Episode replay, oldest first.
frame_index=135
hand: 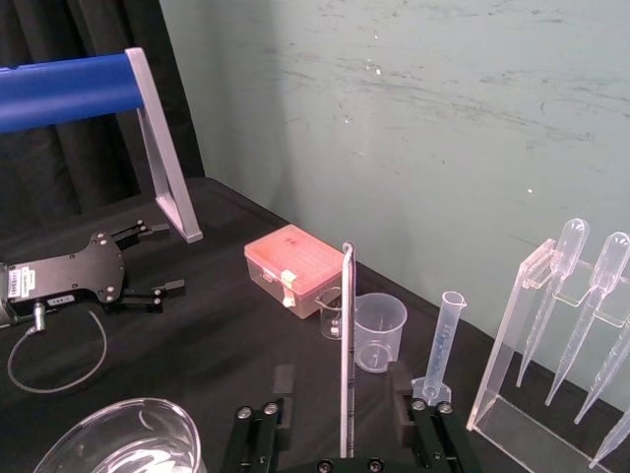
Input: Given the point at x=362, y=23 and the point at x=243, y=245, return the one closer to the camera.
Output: point at x=243, y=245
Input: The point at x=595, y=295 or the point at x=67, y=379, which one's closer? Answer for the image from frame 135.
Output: point at x=595, y=295
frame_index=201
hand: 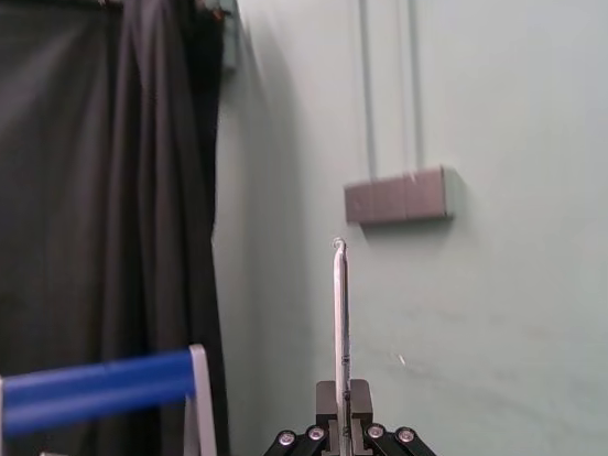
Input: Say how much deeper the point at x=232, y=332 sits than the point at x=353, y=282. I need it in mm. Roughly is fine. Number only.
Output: 506
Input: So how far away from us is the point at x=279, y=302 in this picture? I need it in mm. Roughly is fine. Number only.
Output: 1273
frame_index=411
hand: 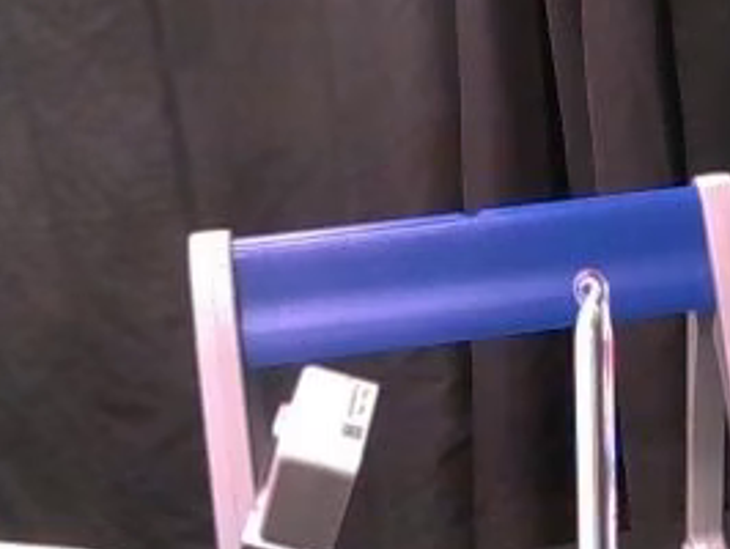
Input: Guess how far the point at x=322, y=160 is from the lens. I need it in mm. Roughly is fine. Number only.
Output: 1259
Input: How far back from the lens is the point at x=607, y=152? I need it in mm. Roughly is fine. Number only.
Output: 924
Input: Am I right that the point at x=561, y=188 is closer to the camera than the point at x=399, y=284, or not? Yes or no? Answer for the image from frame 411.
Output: no
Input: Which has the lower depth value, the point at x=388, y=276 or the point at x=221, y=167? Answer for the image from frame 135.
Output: point at x=388, y=276
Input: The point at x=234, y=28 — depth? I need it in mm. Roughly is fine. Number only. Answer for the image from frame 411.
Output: 1257
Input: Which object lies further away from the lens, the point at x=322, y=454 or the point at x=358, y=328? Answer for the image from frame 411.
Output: point at x=358, y=328
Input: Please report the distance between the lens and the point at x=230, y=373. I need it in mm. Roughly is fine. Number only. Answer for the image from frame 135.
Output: 414
